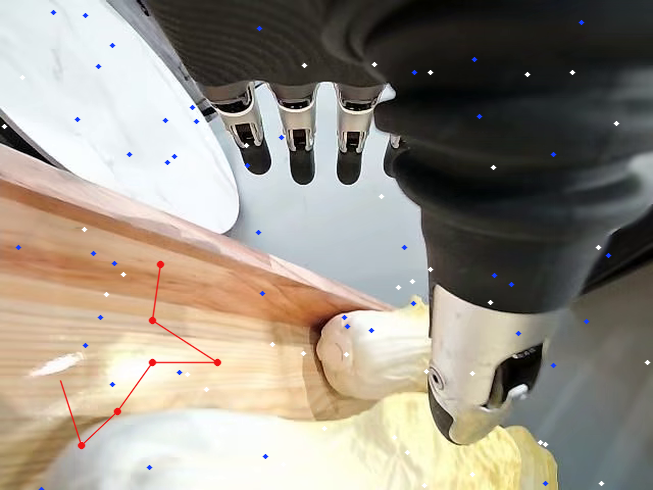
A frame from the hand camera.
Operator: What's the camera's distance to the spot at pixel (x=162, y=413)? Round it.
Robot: 11 cm
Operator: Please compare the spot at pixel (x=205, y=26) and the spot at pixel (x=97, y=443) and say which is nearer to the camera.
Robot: the spot at pixel (x=205, y=26)
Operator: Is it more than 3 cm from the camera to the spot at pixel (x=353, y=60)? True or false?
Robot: true
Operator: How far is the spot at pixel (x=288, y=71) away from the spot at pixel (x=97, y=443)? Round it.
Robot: 12 cm
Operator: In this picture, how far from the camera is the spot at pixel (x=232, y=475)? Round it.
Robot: 11 cm
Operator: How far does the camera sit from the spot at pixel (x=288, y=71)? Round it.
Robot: 8 cm
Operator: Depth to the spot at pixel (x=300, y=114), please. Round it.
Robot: 15 cm
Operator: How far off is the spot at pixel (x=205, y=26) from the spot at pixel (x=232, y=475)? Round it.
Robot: 13 cm
